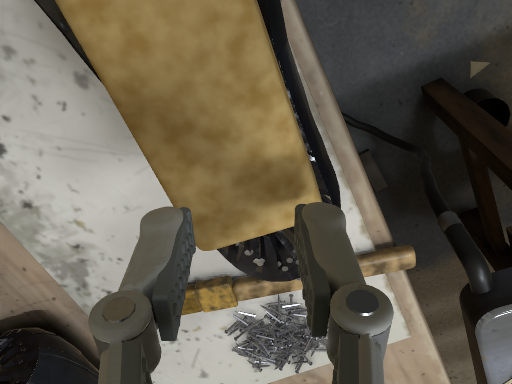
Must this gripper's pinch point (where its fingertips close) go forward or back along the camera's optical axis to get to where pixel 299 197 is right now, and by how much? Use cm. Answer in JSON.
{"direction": "forward", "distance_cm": 3.3}

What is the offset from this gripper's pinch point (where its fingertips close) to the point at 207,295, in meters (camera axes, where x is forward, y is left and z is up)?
(0.188, 0.030, -0.056)

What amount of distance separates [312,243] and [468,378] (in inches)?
50.85

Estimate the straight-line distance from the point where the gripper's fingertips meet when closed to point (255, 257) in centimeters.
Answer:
8.8

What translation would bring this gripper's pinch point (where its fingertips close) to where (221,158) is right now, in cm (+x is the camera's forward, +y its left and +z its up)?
(2.4, 0.8, 2.7)

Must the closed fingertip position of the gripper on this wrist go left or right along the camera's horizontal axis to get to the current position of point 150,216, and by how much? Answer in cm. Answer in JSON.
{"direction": "left", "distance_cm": 2.5}

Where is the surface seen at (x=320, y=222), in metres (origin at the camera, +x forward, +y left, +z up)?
(0.114, -0.017, -0.008)

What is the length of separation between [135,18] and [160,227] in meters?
0.056

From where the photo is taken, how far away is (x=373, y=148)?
2.748 ft

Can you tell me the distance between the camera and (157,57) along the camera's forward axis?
12.4 cm

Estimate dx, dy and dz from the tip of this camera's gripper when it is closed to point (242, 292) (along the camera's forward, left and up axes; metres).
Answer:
(0.186, 0.006, -0.053)

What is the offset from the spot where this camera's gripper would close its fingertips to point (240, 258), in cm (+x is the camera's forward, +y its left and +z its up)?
(8.7, 0.4, -1.5)

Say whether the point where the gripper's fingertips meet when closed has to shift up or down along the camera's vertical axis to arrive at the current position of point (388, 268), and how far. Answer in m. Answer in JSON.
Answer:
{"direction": "down", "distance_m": 0.035}

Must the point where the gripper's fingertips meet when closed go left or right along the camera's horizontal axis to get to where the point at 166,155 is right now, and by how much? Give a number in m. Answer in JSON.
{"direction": "left", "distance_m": 0.025}

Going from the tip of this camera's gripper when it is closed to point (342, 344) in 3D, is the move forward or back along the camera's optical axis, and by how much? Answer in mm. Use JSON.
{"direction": "back", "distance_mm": 34}

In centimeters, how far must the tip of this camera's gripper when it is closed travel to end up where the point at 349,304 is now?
3.7

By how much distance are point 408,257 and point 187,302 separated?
153mm

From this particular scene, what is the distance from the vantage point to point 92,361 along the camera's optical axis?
36.2 centimetres

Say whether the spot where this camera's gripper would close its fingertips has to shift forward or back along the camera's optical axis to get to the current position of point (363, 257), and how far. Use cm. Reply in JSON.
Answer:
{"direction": "forward", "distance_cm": 17.6}

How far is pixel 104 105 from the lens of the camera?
24.9cm
